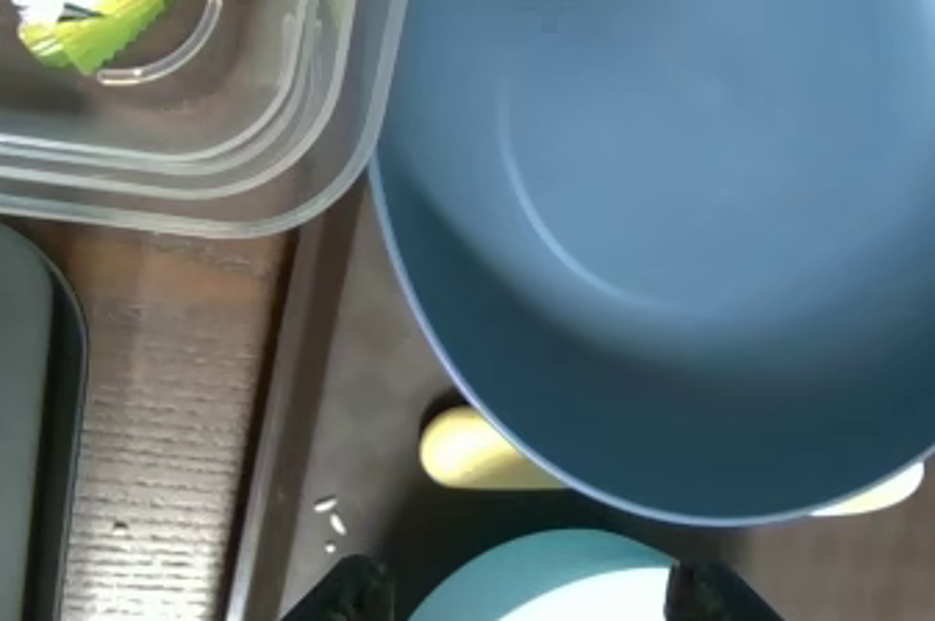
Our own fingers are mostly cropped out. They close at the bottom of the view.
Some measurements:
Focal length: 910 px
The side offset from the fingertips to the light blue bowl at pixel (747, 159) works out to 6.3 cm right.
Along the gripper's pointing direction, the light blue bowl at pixel (747, 159) lies ahead of the fingertips by 17.1 cm.
